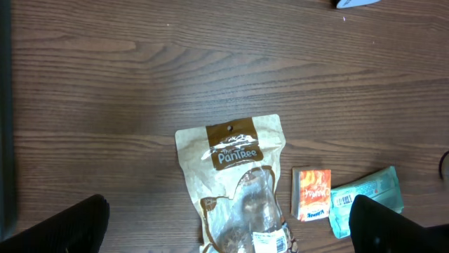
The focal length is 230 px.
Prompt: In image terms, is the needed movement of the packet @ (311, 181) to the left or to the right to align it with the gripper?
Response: Left

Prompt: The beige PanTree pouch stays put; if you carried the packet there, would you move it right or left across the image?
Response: Left

